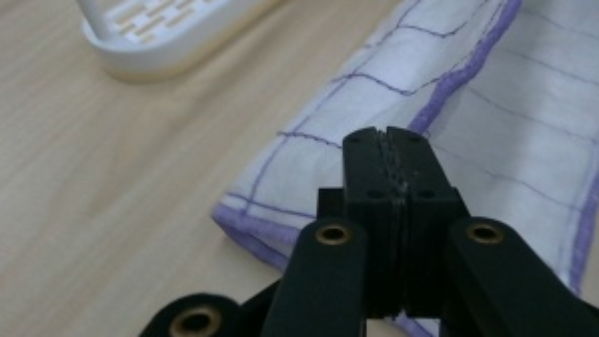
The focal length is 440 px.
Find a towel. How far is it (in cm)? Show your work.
Pixel: (519, 127)
Endpoints: (363, 46), (590, 240)
Apparent span = √((590 - 363)² + (240 - 46)²) = 299 px
Actual span ≈ 16.1 cm
Distance from the camera = focal length × actual span / apparent span = 440 × 16.1 / 299 = 23.7 cm
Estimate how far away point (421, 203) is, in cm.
7.7
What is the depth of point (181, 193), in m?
0.21
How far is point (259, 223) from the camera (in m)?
0.19
